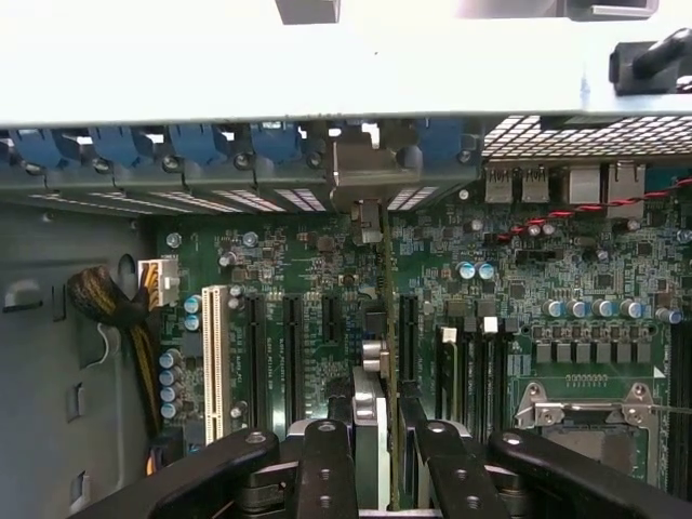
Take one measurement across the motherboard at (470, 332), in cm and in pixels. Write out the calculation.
True size ≈ 27.2 cm
Edge pixels: (163, 316), (669, 343)
Size in pixels = √((669 − 163)² + (343 − 316)²) = 507 px
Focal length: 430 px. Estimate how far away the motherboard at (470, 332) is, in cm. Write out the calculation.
Distance from the camera = focal length × true size / size in pixels = 430 × 27.2 / 507 = 23.1 cm
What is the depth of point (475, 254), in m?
0.225
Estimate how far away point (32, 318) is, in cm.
15.2
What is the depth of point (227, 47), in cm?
7.6
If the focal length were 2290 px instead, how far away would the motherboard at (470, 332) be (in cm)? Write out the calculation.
Distance from the camera = focal length × true size / size in pixels = 2290 × 27.2 / 507 = 122.9 cm
